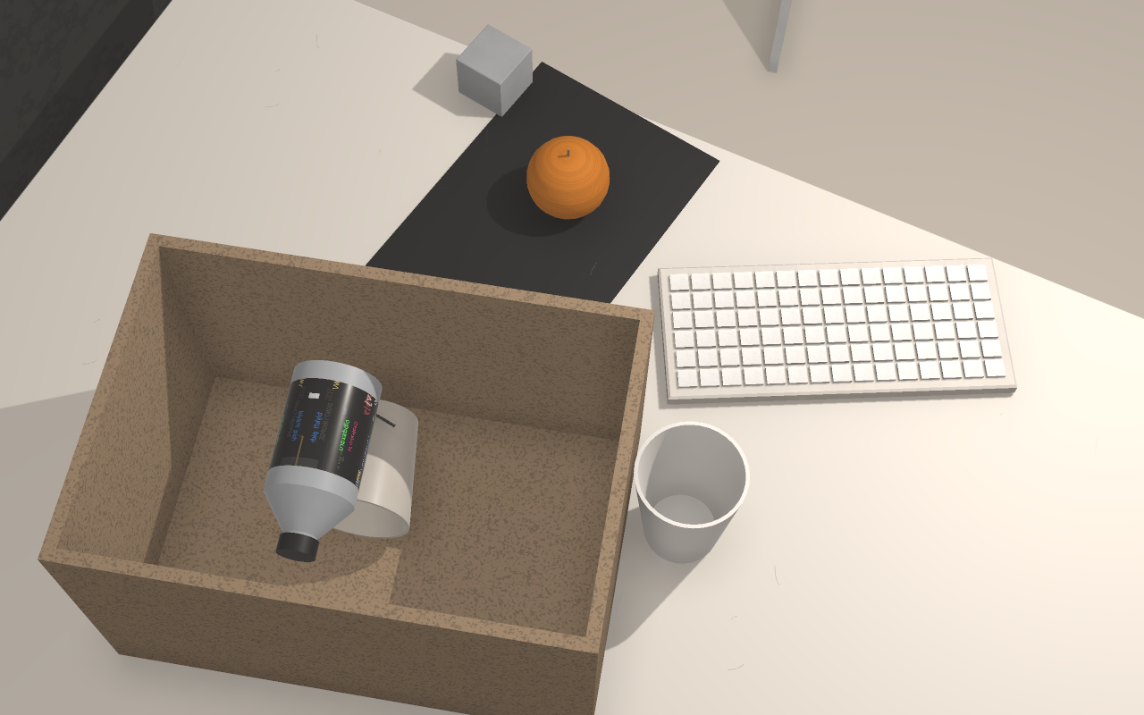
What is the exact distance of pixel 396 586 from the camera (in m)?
1.266

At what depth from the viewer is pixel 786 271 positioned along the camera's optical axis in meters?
1.389

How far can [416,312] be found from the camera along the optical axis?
118.2 cm

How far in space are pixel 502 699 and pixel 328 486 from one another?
0.205 metres

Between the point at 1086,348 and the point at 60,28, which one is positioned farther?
the point at 60,28

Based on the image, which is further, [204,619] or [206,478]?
[206,478]

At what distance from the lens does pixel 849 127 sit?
7.787 feet

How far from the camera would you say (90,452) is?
1.085m

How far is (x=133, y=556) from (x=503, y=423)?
322 millimetres

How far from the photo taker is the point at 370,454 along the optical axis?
4.048 feet

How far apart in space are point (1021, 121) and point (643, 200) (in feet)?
3.763

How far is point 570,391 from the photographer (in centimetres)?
125.7

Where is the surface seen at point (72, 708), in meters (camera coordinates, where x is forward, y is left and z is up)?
(1.221, 0.390, -0.274)

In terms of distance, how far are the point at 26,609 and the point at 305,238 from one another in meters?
0.402

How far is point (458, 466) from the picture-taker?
131.5 cm

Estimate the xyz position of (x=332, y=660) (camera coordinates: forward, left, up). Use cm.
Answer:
(114.8, 17.6, -22.3)

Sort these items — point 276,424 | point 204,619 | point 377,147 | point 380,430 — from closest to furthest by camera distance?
1. point 204,619
2. point 380,430
3. point 276,424
4. point 377,147
